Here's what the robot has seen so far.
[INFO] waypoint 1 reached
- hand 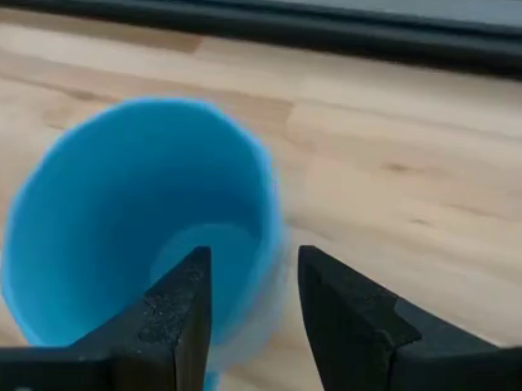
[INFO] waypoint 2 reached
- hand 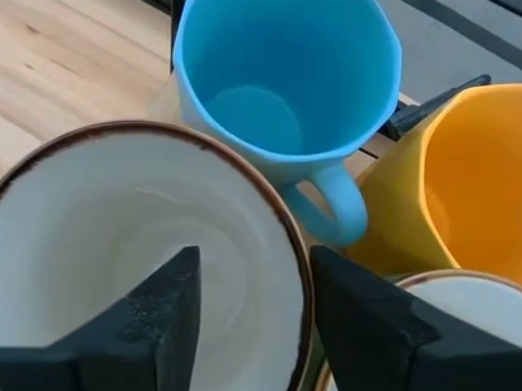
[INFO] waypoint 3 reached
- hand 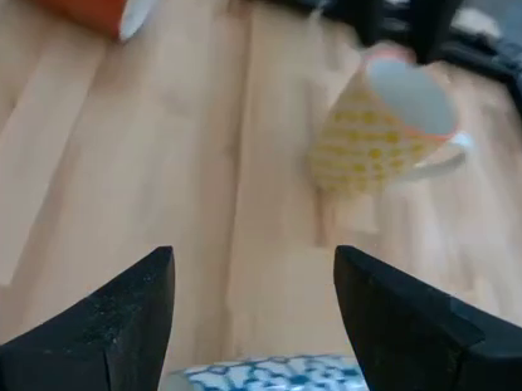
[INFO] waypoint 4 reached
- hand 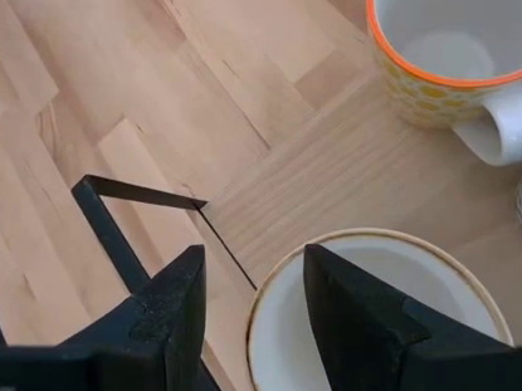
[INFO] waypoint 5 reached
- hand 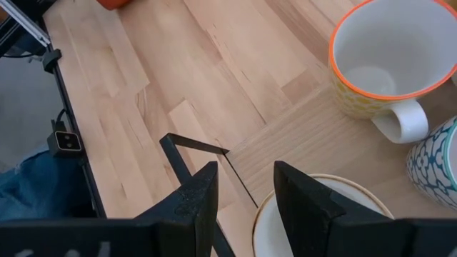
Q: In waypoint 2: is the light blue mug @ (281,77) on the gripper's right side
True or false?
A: true
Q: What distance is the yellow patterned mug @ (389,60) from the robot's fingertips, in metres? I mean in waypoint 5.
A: 0.225 metres
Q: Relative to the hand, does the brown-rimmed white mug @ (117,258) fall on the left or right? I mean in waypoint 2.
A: left
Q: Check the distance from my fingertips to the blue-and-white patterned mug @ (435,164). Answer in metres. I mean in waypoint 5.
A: 0.140 metres
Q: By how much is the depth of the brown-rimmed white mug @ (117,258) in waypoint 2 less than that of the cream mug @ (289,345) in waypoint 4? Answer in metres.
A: 0.047 metres
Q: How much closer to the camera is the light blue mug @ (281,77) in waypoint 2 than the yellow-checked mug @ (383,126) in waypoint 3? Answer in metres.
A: 0.057 metres
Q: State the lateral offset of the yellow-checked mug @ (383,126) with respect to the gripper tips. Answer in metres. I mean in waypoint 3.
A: 0.101 metres to the right
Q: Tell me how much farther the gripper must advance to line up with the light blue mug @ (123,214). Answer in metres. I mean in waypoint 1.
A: 0.062 metres
